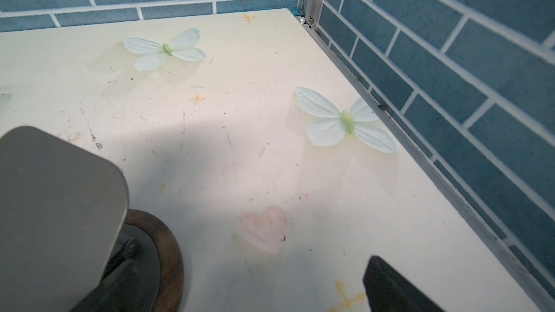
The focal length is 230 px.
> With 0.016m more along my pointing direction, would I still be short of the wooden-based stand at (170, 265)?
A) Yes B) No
A) Yes
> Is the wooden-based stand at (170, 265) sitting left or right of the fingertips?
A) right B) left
B) left
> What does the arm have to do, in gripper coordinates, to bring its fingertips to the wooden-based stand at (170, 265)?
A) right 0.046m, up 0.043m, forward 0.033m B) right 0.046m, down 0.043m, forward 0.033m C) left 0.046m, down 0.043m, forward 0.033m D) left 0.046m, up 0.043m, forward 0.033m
C) left 0.046m, down 0.043m, forward 0.033m
